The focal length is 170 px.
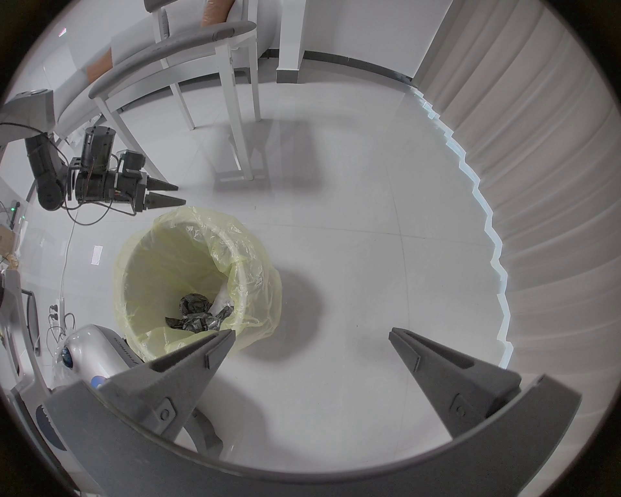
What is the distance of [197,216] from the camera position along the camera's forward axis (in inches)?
8.60

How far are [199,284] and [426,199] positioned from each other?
2.823 feet

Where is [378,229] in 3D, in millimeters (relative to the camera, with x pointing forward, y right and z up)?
(535, 229, 66)

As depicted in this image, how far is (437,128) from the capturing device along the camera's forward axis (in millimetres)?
890

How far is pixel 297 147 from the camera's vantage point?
24.03 inches

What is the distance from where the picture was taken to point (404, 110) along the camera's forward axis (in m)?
0.88

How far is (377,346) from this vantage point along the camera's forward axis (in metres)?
0.42

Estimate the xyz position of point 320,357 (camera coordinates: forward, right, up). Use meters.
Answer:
(0.399, 0.027, -0.288)

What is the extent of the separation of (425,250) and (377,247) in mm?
206

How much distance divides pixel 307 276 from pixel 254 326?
0.26 metres

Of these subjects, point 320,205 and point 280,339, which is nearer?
point 280,339

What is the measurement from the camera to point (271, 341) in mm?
399

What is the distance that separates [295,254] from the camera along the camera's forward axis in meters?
0.48

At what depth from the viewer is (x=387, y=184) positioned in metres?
0.60

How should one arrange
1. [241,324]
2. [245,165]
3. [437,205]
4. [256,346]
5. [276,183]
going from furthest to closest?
1. [437,205]
2. [276,183]
3. [245,165]
4. [256,346]
5. [241,324]

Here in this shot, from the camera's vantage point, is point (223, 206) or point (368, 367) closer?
point (368, 367)

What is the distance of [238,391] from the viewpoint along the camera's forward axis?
344 mm

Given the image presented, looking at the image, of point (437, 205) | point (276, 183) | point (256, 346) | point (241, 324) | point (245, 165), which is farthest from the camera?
point (437, 205)

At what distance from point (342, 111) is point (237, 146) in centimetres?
68.3

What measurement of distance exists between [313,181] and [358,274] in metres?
0.35

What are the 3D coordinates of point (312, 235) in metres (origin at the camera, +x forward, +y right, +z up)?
(0.501, 0.006, 0.040)

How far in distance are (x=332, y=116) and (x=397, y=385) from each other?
1145 mm

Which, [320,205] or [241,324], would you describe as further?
[320,205]
